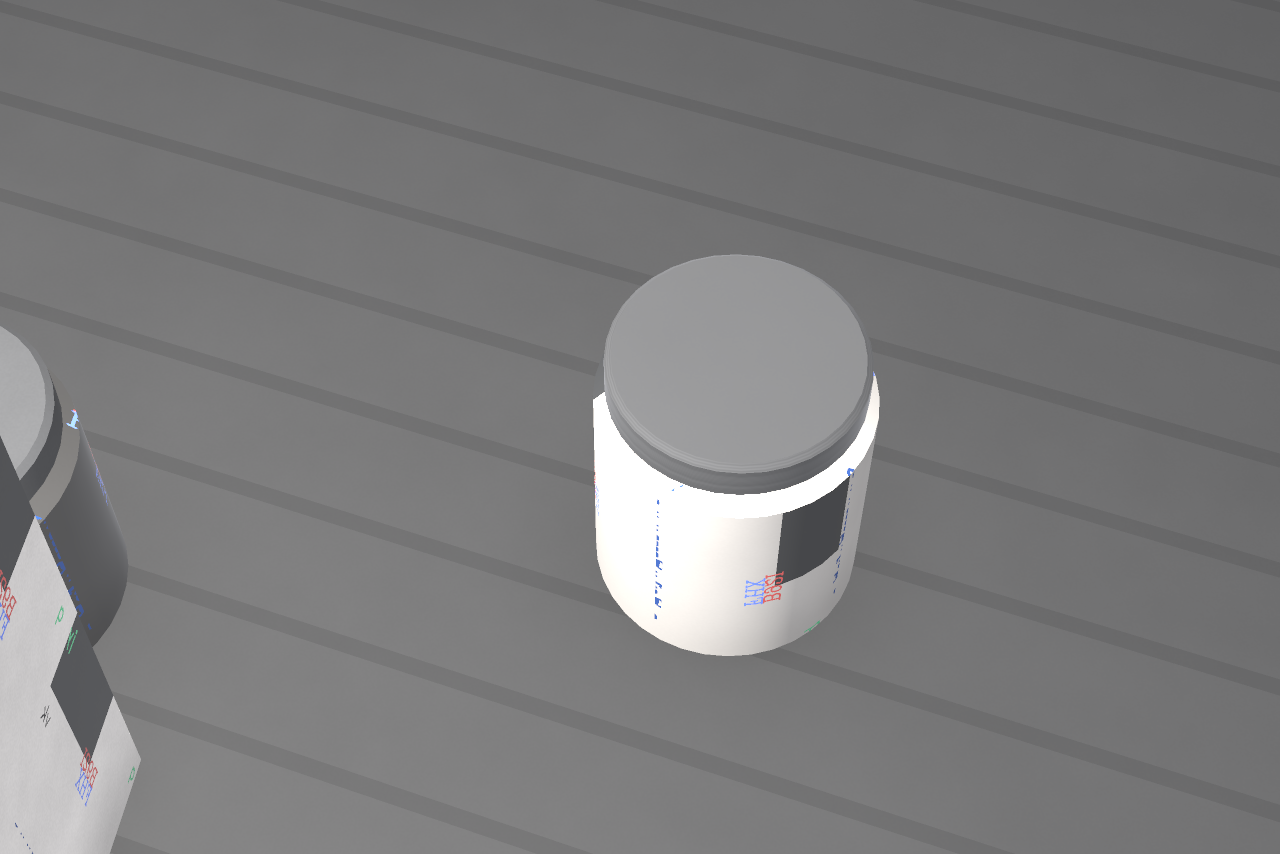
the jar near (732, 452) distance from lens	58.5 cm
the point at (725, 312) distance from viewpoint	61.2 cm
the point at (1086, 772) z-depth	64.9 cm
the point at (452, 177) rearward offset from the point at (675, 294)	16.6 cm
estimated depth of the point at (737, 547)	60.9 cm
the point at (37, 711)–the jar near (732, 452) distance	19.6 cm
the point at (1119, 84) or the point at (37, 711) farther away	The point at (1119, 84)
